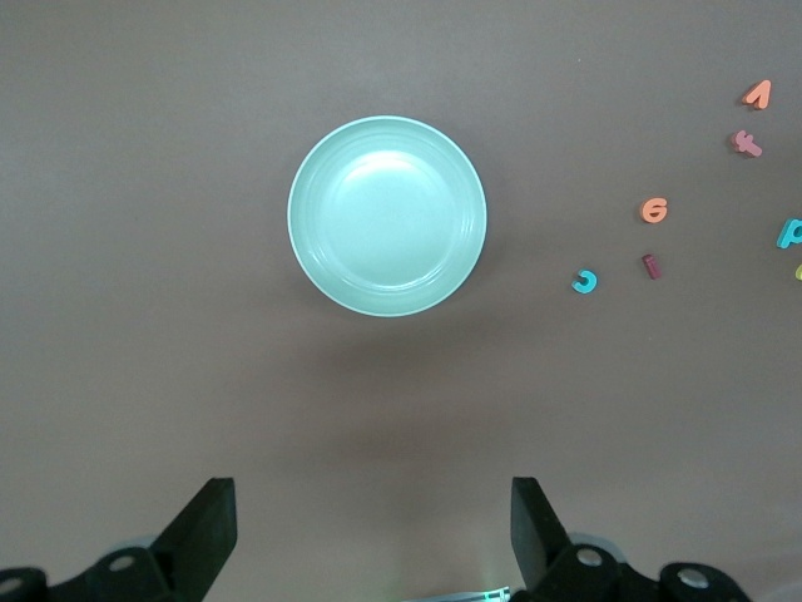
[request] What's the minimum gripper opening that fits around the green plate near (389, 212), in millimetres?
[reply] 196 mm
